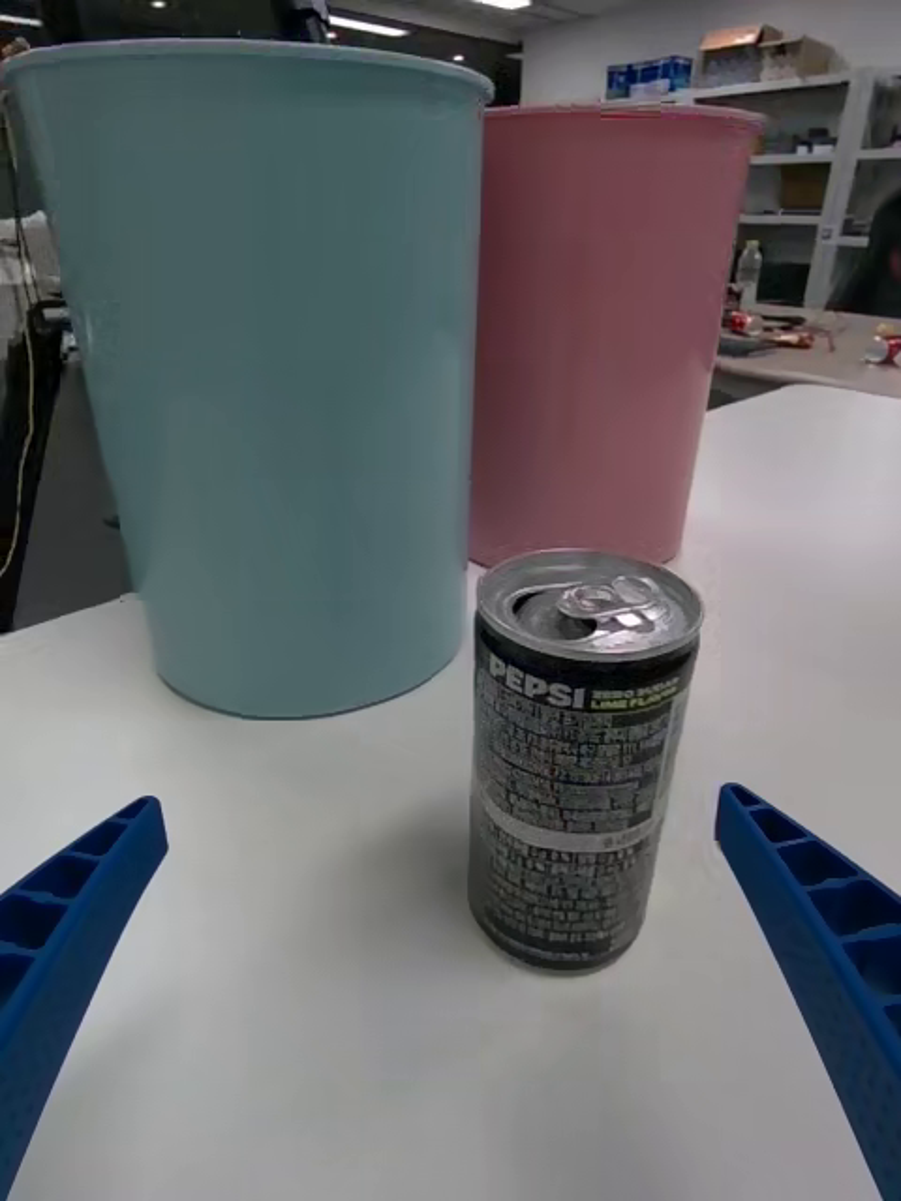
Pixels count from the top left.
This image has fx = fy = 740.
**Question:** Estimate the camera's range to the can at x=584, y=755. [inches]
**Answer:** 6.4 inches

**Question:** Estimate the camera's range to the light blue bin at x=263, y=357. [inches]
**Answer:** 9.0 inches

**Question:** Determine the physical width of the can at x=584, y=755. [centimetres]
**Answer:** 4.7 centimetres

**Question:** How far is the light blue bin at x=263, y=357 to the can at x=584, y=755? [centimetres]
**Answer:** 15.6 centimetres

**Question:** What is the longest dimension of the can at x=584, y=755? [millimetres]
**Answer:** 112 millimetres

